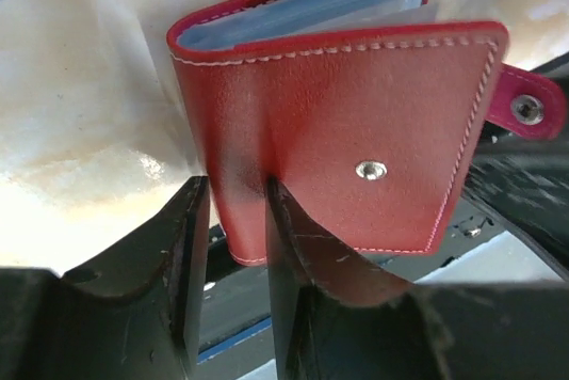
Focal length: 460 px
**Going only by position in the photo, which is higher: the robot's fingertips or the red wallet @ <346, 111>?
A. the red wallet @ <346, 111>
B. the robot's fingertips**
A. the red wallet @ <346, 111>

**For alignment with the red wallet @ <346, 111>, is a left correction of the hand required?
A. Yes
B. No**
B. No

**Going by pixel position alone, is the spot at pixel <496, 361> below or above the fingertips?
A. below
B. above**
A. below

